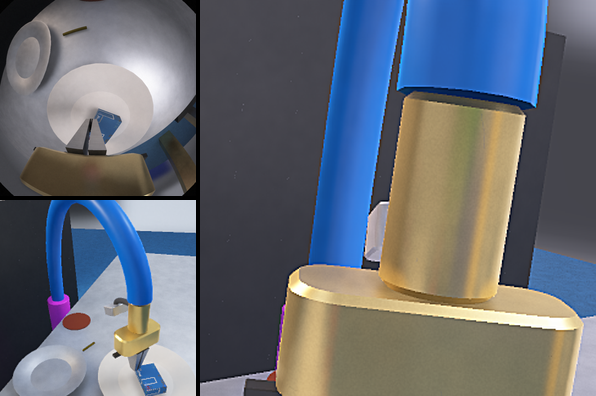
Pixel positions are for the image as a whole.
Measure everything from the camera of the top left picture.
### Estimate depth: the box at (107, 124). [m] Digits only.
0.147

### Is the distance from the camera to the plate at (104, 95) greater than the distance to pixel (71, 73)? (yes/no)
yes

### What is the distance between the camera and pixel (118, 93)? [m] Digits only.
0.148

